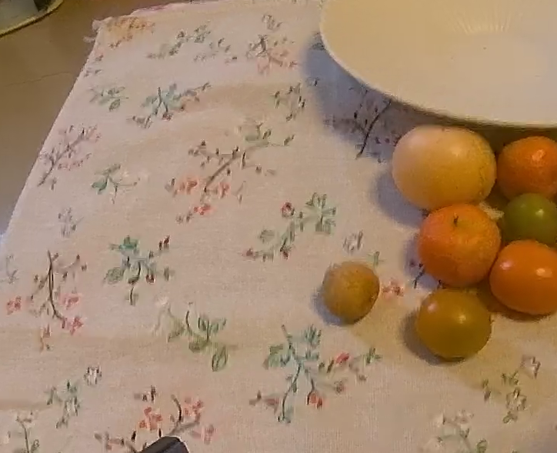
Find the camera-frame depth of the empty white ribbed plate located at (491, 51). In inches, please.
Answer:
Approx. 14.0 inches.
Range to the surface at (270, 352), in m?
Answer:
Approx. 0.248 metres.
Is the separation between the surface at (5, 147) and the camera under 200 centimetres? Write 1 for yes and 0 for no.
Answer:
1
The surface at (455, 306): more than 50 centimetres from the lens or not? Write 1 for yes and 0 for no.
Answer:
0
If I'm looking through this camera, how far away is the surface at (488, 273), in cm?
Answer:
Approx. 24.5 centimetres.
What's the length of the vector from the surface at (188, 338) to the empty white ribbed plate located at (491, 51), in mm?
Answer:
Approx. 268 millimetres.
